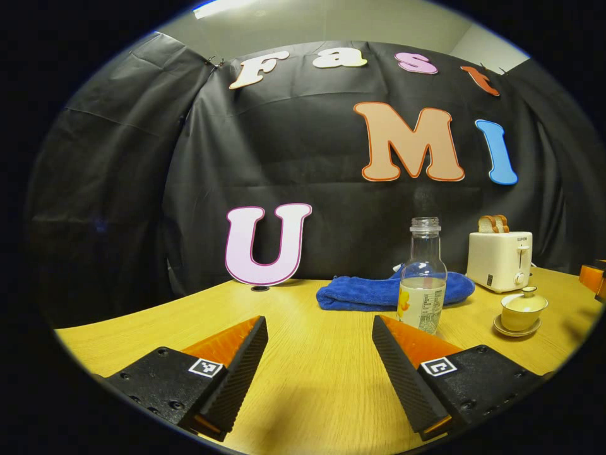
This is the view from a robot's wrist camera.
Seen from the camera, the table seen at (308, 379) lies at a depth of 6.5 inches.
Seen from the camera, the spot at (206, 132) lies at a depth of 28.2 inches.
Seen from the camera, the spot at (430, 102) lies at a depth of 19.6 inches.
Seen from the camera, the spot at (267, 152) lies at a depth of 27.3 inches.
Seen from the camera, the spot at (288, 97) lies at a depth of 26.0 inches.
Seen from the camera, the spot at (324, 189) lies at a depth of 25.0 inches.
